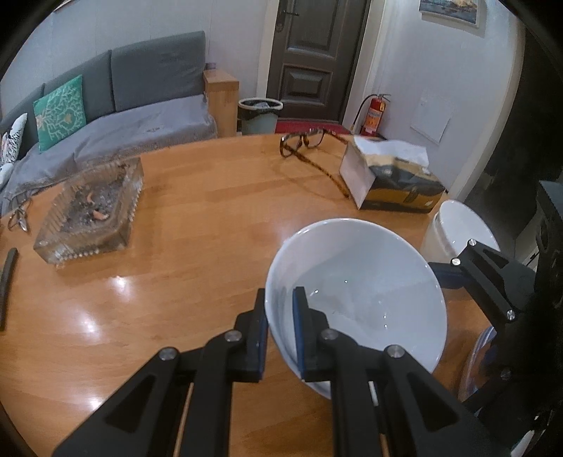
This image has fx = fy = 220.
**Question:** Which of these two is further from the camera: the wooden table seen at <197, 225>, the grey sofa seen at <134, 105>?
**Answer:** the grey sofa

**Question:** What's the camera depth reading for the spot at pixel <233, 205> in cm?
**Answer:** around 26 centimetres

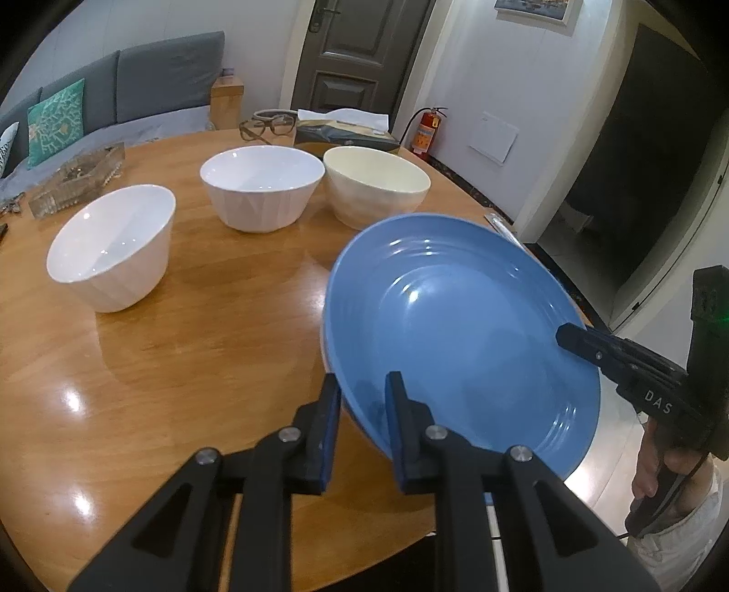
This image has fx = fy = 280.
**Question:** Which of these two is further from the camera: the round wooden table seen at <160, 364>, the spot at pixel <252, 103>?
**Answer:** the spot at pixel <252, 103>

**Question:** What's the camera depth reading for the spot at pixel <537, 295> in cm?
**Answer:** around 20 centimetres

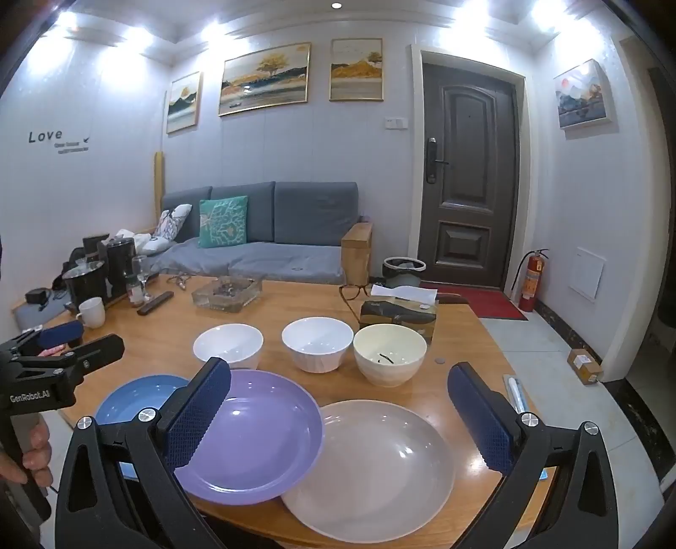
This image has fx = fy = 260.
**Question:** Which of these two is further from the camera: the spot at pixel <521, 138>, the spot at pixel <255, 358>?
**Answer:** the spot at pixel <521, 138>

**Question:** What's the camera depth reading for the cream bowl seen at <389, 353> in cm?
**Answer:** around 44 centimetres

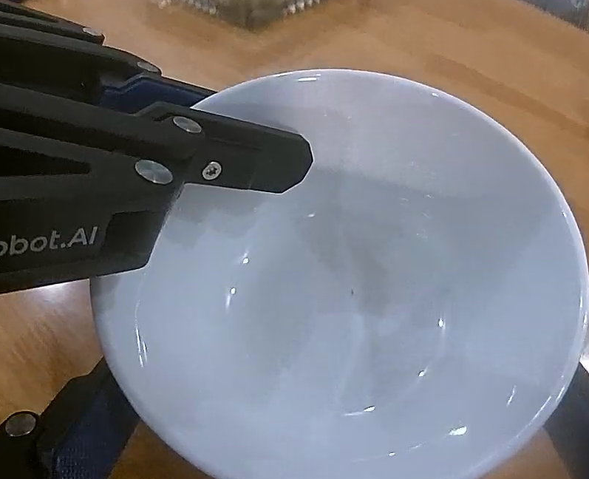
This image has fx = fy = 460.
**Question:** Which of these two is further from the camera: the spot at pixel <189, 380>, the spot at pixel <239, 56>?
**Answer:** the spot at pixel <239, 56>

**Question:** What's the camera depth reading for the spot at pixel <475, 80> in cm?
**Answer:** around 27 centimetres

